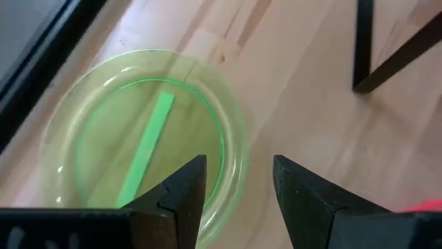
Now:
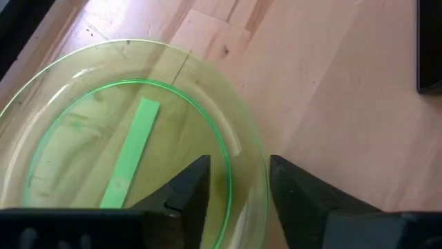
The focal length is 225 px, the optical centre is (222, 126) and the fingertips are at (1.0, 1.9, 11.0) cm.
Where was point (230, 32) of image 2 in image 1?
[226, 46]
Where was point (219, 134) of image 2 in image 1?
[217, 118]
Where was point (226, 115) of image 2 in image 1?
[222, 105]
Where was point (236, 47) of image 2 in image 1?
[230, 56]
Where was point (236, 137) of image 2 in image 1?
[229, 121]
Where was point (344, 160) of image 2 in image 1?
[298, 138]
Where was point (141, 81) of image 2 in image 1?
[161, 79]
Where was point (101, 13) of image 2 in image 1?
[131, 29]
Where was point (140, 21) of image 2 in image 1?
[160, 35]
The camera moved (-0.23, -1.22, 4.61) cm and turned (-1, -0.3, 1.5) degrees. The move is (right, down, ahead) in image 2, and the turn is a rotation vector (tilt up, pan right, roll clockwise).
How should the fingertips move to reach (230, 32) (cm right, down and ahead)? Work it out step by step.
In image 1: (226, 46)
Lens distortion: small
Corrected for the turn = (226, 46) rotated by (1, 0.3, -1.5) degrees = (225, 41)
Disparity in y = 41 - 32 = 9 px, too small to triangulate
Depth by eye ≈ 12.1 cm
Right of the camera = (x - centre x) × depth / focal length = (230 - 222) × 12.1 / 225 = 0.4 cm
Down from the camera = (y - centre y) × depth / focal length = (32 - 126) × 12.1 / 225 = -5.1 cm
From the fingertips = (right, down, depth) - fingertips = (0.4, -5.1, 12.1) - (1.0, 1.9, 11.0) = (-0.6, -7.0, 1.1) cm
Between the fingers? no
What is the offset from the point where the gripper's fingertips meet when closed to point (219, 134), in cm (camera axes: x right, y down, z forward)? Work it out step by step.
In image 1: (217, 118)
Lens distortion: small
Corrected for the turn = (217, 118) rotated by (1, 0.3, -1.5) degrees = (218, 114)
Disparity in y = 114 - 134 = -20 px
Pixels from centre = 114 - 126 = -12 px
Depth = (focal length × move down - pixels from centre × move ahead) / disparity = (225 × (-1.22) - (-12) × 4.61) / (-20) = (-274.5 - (-55.32)) / (-20) = -219.18 / (-20) = 11.0 cm
Right of the camera = (x - centre x) × depth / focal length = (219 - 222) × 11.0 / 225 = -0.1 cm
Down from the camera = (y - centre y) × depth / focal length = (134 - 126) × 11.0 / 225 = 0.4 cm
From the fingertips = (right, down, depth) - fingertips = (-0.1, 0.4, 11.0) - (1.0, 1.9, 11.0) = (-1.1, -1.5, 0.0) cm
Between the fingers? maybe
